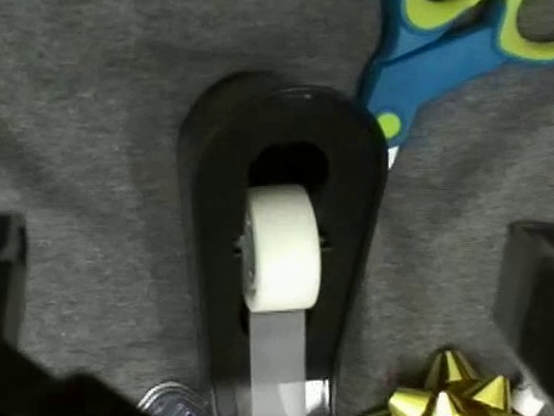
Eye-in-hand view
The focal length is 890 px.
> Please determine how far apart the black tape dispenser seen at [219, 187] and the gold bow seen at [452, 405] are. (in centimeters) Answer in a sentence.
As the crow flies, the black tape dispenser seen at [219, 187] to the gold bow seen at [452, 405] is 16.0 centimeters.
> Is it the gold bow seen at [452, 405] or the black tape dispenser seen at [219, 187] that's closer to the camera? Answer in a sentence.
Of the gold bow seen at [452, 405] and the black tape dispenser seen at [219, 187], the shallower in depth is the black tape dispenser.
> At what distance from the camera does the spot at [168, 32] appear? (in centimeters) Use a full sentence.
The distance between the camera and the spot at [168, 32] comes out to 32.2 centimeters.
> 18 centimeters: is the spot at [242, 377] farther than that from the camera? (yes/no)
yes
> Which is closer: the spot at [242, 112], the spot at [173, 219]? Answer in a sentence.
Of the spot at [242, 112] and the spot at [173, 219], the one in front from the camera's view is the spot at [242, 112].
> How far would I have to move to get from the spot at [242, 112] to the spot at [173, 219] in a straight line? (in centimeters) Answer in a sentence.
The real-world distance between the spot at [242, 112] and the spot at [173, 219] is approximately 9.0 centimeters.
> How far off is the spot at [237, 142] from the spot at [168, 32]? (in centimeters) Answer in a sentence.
A string stretched from the spot at [168, 32] to the spot at [237, 142] would measure 7.0 centimeters.
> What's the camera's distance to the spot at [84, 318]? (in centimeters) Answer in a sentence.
Measured from the camera, the spot at [84, 318] is 35.5 centimeters away.
